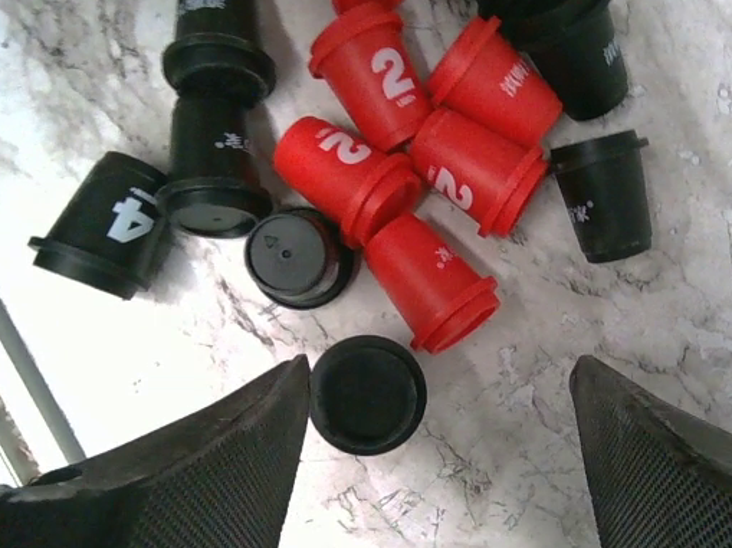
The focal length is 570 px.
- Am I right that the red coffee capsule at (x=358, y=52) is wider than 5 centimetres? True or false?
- false
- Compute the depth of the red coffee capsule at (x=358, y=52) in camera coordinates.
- Roughly 0.182 metres.
